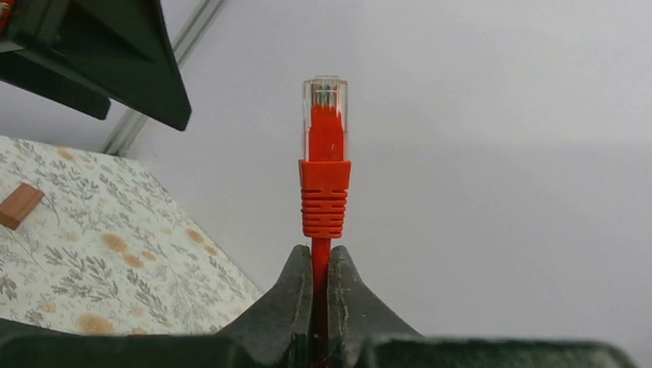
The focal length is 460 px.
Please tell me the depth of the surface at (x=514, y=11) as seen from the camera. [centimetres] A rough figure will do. 71 centimetres
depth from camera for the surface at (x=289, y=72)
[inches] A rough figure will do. 33 inches
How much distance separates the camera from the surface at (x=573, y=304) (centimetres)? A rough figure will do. 66 centimetres
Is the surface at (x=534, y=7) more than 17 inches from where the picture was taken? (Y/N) Y
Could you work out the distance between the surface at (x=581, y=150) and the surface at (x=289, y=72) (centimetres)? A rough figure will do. 50 centimetres
